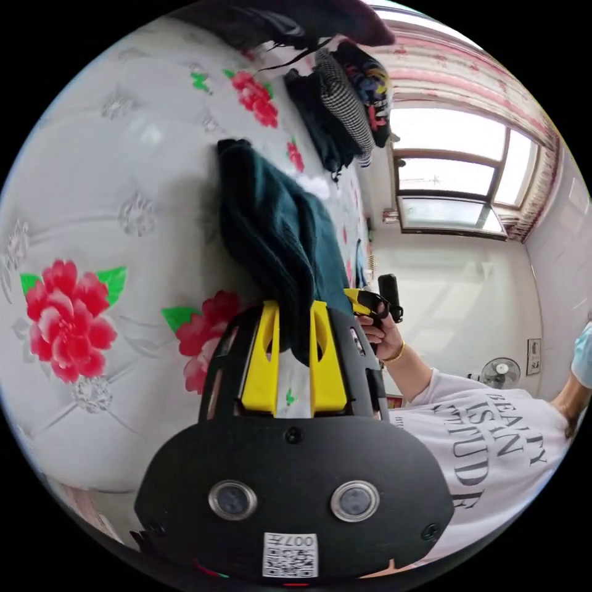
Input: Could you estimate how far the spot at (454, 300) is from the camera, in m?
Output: Close to 1.918 m.
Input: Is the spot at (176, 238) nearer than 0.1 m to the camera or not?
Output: No
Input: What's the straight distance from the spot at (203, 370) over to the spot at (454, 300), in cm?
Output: Roughly 294.8 cm in a straight line.
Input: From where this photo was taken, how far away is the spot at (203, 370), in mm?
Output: Maybe 185 mm.
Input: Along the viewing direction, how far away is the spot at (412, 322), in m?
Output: Roughly 2.168 m from the viewpoint.
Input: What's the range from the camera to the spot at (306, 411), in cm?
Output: I'd estimate 44.0 cm.
